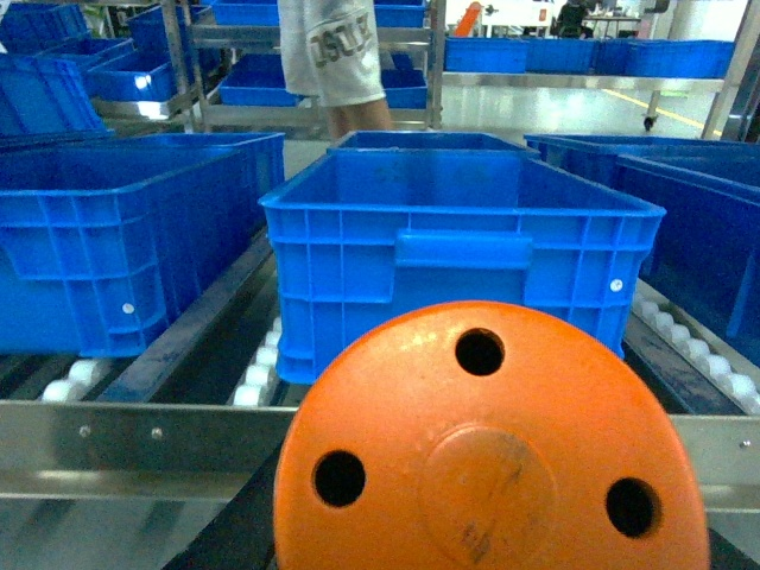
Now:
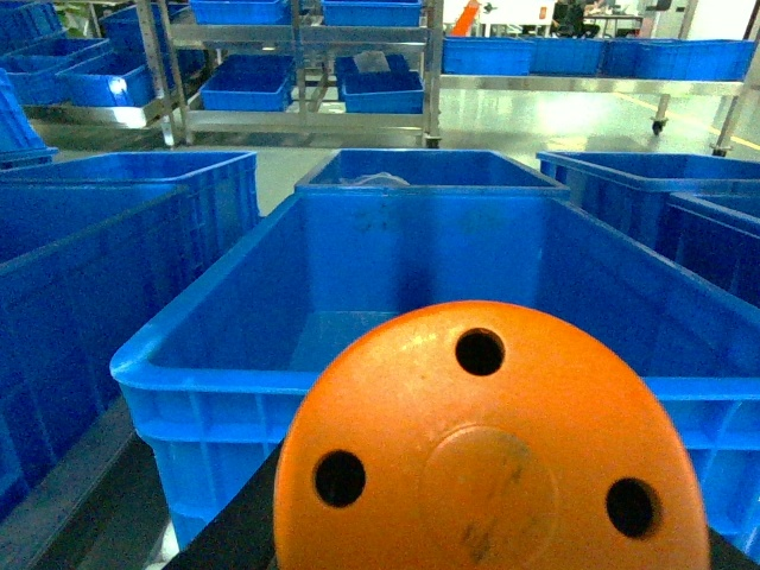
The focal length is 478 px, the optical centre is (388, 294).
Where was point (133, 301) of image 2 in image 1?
[213, 225]
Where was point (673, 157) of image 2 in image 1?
[642, 138]
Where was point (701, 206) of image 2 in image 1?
[640, 162]
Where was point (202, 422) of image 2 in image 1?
[309, 231]
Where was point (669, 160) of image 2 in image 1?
[637, 141]
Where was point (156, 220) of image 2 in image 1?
[225, 169]
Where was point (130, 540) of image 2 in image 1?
[228, 369]
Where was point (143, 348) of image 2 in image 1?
[272, 198]
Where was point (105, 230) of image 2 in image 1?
[200, 168]
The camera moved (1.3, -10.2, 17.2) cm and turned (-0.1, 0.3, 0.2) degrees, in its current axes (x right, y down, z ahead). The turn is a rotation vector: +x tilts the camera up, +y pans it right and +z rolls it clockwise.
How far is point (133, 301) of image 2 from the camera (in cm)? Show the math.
Same point in image 1: (213, 225)
Lens distortion: small
Without the rotation = (213, 225) rotated by (0.1, -0.3, -0.2) degrees = (210, 225)
Parallax in x = 210 - 133 = 77 px
Pixels from centre = 210 - 388 = -178 px
Depth = (focal length × move right - pixels from centre × move ahead) / parallax = (478 × 1.3 - (-178) × 17.2) / 77 = (621.4 - (-3061.6)) / 77 = 3683 / 77 = 47.8 cm
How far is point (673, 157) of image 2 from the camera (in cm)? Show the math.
Same point in image 1: (642, 138)
Lens distortion: small
Without the rotation = (642, 138) rotated by (0.1, -0.3, -0.2) degrees = (638, 137)
Parallax in x = 638 - 673 = -35 px
Pixels from centre = 638 - 388 = 250 px
Depth = (focal length × move right - pixels from centre × move ahead) / parallax = (478 × 1.3 - 250 × 17.2) / (-35) = (621.4 - 4300) / (-35) = -3678.6 / (-35) = 105.1 cm
